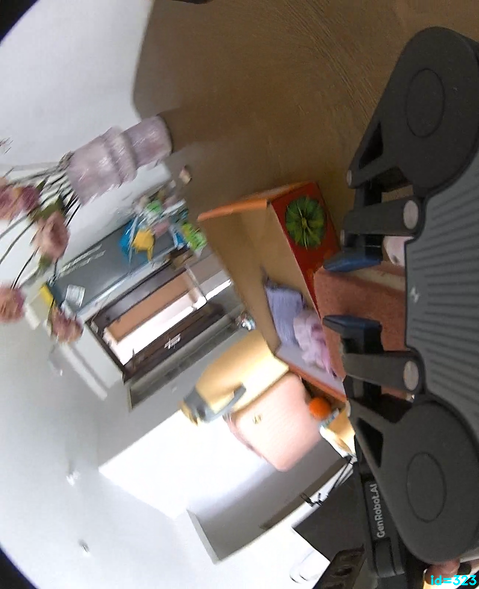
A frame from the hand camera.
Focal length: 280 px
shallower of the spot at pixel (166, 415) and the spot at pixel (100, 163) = spot at pixel (100, 163)
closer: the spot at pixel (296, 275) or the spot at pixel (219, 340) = spot at pixel (296, 275)
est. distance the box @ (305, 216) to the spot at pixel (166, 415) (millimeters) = 3089
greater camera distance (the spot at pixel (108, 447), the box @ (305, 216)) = spot at pixel (108, 447)
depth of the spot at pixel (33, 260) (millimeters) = 1371
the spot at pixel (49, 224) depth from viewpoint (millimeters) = 316
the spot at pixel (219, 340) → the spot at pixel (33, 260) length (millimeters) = 2866
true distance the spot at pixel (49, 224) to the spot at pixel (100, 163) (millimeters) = 192
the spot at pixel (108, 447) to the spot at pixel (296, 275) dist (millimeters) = 3476
